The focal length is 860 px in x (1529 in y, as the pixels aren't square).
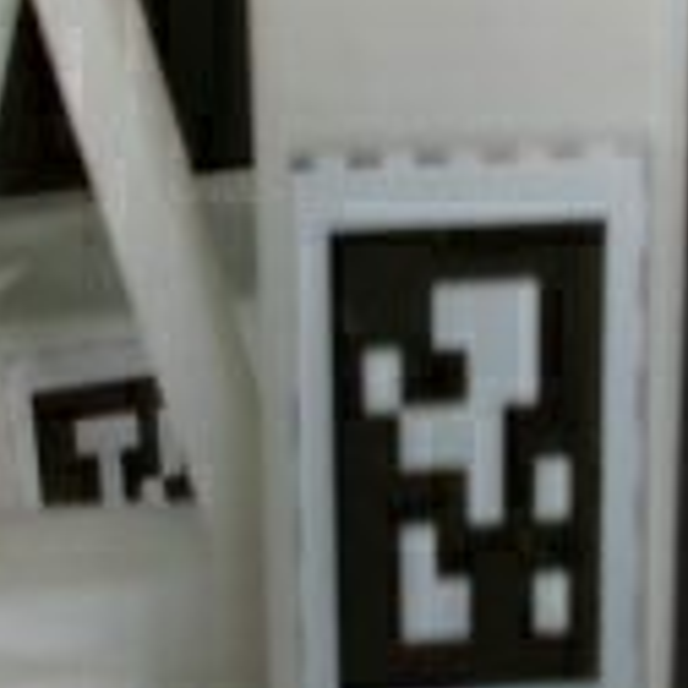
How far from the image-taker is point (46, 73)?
20.3 centimetres

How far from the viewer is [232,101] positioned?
203 millimetres

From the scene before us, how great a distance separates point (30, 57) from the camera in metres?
0.20

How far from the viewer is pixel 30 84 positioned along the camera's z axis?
20.3 cm

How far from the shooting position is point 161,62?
204mm
